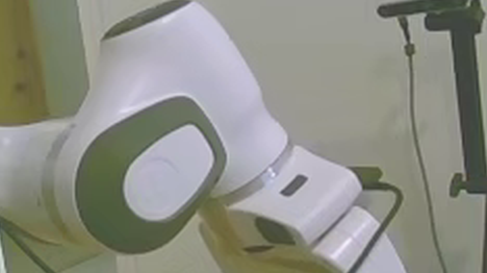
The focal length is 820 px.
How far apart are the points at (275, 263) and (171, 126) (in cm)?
17.1
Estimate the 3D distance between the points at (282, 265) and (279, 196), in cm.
8.1
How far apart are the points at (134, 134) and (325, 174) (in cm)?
14.4
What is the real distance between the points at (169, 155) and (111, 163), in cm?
3.9
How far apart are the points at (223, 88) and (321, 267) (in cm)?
14.7
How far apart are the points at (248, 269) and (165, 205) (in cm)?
18.5
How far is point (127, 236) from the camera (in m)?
0.52
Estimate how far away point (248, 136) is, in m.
0.57
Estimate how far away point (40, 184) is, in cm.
55.4
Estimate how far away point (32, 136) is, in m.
0.60
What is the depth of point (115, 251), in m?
0.53
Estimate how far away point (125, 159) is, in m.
0.50
